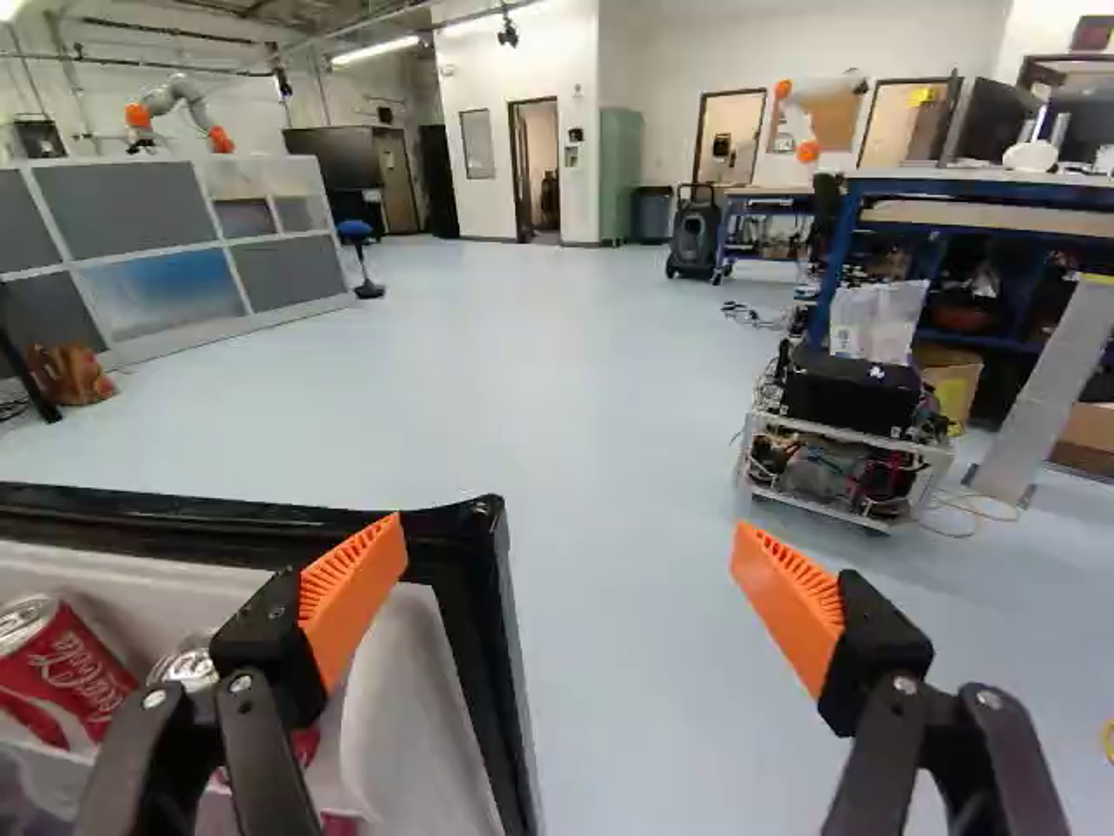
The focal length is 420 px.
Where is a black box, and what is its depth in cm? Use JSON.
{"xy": [864, 396], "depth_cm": 111.8}
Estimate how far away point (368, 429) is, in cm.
198.0
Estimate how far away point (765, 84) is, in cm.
599.1
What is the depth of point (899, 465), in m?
1.18
